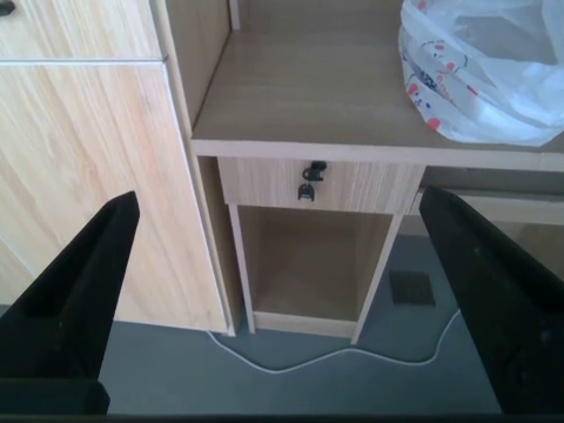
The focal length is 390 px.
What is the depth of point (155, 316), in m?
0.945
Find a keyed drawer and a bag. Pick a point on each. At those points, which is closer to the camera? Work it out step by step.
Keyed drawer: pixel (361, 187), depth ~ 56.4 cm
Bag: pixel (494, 84), depth ~ 41.5 cm
Comparison: 41.5 < 56.4
Closer to the camera: bag
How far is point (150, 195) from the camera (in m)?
0.613
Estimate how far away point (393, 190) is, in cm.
56.3
